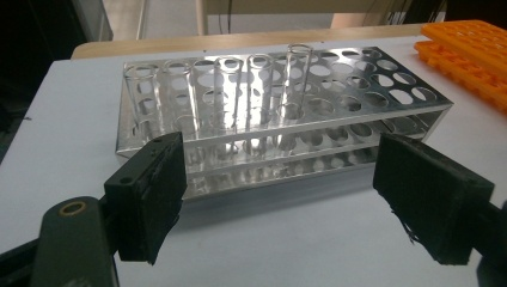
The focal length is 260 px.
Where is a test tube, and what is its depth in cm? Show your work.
Location: (297, 93)
Opposite edges: (283, 80), (305, 83)
Size in the image = √((305 - 283)² + (83 - 80)²) = 22 px
Real size ≈ 1.7 cm
Distance from the camera = focal length × real size / size in the image = 260 × 1.7 / 22 = 20.1 cm
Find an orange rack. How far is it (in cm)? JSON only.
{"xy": [465, 52], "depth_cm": 34.1}
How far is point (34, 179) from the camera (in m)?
0.212
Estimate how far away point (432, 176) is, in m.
0.074
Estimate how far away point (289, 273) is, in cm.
17.3
